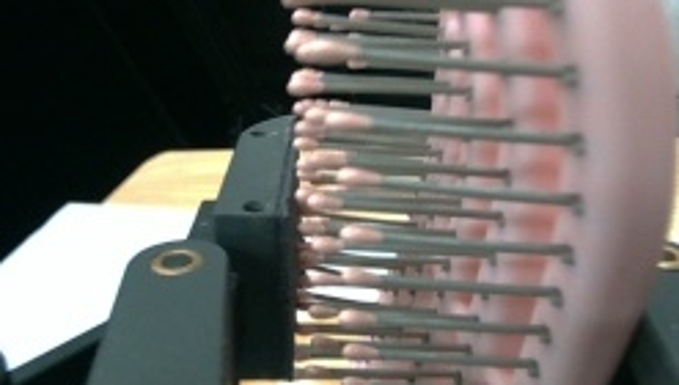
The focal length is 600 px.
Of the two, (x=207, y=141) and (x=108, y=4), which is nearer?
(x=108, y=4)

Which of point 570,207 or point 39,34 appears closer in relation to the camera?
point 570,207

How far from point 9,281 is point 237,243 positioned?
0.469 metres

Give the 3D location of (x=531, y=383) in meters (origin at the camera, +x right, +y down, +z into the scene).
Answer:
(0.023, 0.023, 0.071)

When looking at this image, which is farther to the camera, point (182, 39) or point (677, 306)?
point (182, 39)

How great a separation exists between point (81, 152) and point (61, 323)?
35.28 inches

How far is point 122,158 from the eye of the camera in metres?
1.286

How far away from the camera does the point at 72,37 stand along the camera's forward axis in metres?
1.184

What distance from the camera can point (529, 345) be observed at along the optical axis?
70 mm

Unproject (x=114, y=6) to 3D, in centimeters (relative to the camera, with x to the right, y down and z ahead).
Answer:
(-47.8, -39.4, 125.8)

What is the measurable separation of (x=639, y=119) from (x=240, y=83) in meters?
1.415

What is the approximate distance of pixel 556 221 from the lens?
0.063 metres

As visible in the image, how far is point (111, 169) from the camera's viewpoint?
126.7 centimetres

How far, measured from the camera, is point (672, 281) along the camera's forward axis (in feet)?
0.233

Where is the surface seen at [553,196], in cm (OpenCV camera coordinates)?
(2.2, 0.0, 6.1)

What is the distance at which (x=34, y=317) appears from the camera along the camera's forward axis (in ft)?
1.373

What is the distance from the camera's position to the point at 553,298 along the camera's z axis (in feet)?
0.214

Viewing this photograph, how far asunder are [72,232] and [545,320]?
1.636 ft

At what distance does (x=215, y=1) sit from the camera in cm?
133.4

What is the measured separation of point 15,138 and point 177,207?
0.781m

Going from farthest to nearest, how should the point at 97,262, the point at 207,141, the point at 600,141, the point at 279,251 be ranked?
the point at 207,141 > the point at 97,262 > the point at 279,251 > the point at 600,141

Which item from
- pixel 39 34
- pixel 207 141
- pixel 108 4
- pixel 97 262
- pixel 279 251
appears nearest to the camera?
pixel 279 251

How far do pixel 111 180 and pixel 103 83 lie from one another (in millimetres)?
202
